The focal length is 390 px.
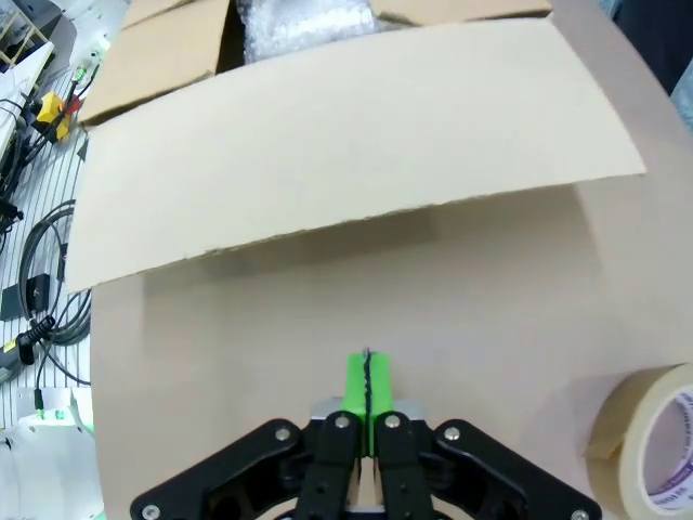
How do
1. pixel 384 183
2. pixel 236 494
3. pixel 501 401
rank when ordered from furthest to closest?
pixel 501 401 → pixel 384 183 → pixel 236 494

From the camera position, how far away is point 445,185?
0.167m

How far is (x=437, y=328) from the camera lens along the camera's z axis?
24.8 cm

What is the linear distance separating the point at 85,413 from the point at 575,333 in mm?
568

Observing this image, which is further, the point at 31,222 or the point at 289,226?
the point at 31,222

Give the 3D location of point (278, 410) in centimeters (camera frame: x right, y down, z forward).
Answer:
(-4.7, 9.5, 24.8)

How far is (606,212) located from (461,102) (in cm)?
16.2

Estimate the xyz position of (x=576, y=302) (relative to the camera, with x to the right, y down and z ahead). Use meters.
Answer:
(0.158, 0.023, 0.235)

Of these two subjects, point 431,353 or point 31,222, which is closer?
point 431,353

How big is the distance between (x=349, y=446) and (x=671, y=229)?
0.307m

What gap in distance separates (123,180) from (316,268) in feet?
0.475

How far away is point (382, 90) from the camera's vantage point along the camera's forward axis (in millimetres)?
191

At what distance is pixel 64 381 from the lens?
0.445 meters

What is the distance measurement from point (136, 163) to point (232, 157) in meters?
0.071

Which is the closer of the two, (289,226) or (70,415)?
(289,226)

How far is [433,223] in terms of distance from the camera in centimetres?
27.0

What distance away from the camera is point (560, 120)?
16.9 centimetres

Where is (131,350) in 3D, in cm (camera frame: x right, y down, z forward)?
(-17.9, 6.7, 28.1)

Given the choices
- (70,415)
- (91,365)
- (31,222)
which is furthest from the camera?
(31,222)

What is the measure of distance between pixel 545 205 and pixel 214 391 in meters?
0.278

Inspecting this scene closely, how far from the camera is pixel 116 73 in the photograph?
0.799 ft

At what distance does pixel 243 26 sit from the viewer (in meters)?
0.282

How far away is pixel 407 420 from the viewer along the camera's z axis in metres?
0.106
